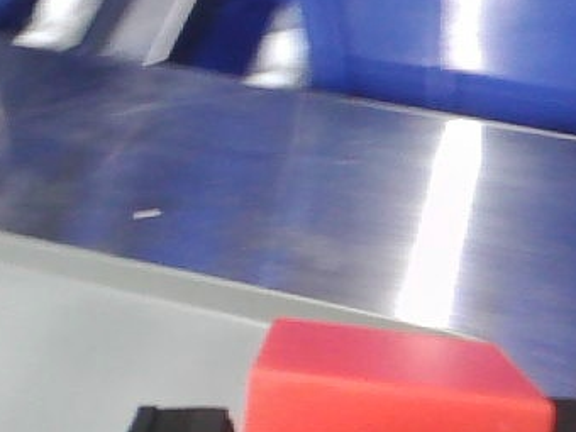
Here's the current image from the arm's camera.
Q: distance camera pixel (9, 243)
A: 444 mm
Q: distance camera pixel (214, 182)
A: 468 mm
Q: distance camera pixel (9, 34)
A: 576 mm
Q: distance camera pixel (195, 322)
A: 411 mm
Q: distance camera pixel (122, 243)
A: 448 mm
